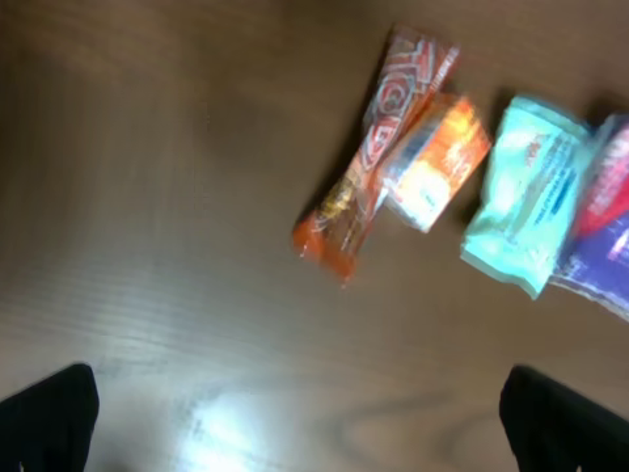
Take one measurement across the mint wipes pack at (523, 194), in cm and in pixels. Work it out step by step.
Real span ~ 6.4 cm
Edges: (485, 180), (575, 214)
Span in pixels = sqrt((575 - 485)**2 + (214 - 180)**2) = 96 px
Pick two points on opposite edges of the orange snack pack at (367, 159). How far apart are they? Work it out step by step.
Real span ~ 16.5 cm
Edges: (318, 261), (427, 37)
Span in pixels = sqrt((427 - 318)**2 + (261 - 37)**2) = 249 px
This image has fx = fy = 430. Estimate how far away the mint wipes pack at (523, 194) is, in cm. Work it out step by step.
Depth = focal length * real span / span in pixels = 430 * 6.4 / 96 = 28.7 cm
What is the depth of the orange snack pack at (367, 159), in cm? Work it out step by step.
Depth = focal length * real span / span in pixels = 430 * 16.5 / 249 = 28.5 cm
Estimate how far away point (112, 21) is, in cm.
26.3
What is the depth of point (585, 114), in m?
0.33
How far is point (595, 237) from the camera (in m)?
0.29
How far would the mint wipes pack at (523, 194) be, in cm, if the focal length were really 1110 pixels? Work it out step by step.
Depth = focal length * real span / span in pixels = 1110 * 6.4 / 96 = 74.0 cm
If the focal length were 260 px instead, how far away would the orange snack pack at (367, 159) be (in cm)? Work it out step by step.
Depth = focal length * real span / span in pixels = 260 * 16.5 / 249 = 17.2 cm
